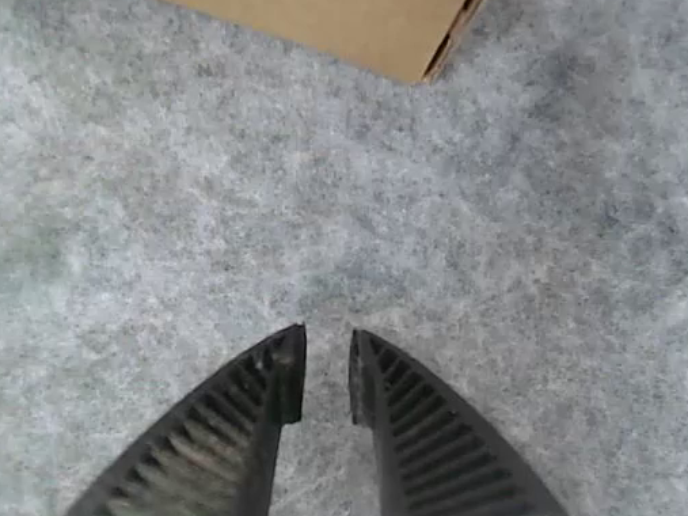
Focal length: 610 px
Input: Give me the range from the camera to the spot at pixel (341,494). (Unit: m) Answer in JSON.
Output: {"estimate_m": 0.159}
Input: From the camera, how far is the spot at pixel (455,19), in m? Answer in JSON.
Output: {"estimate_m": 0.131}
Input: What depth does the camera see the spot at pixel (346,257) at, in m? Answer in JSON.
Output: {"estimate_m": 0.165}
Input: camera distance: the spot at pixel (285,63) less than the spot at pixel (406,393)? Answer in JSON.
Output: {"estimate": false}
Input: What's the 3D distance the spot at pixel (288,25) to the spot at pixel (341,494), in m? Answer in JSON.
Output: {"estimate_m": 0.121}
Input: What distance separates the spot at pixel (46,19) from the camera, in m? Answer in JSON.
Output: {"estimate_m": 0.166}
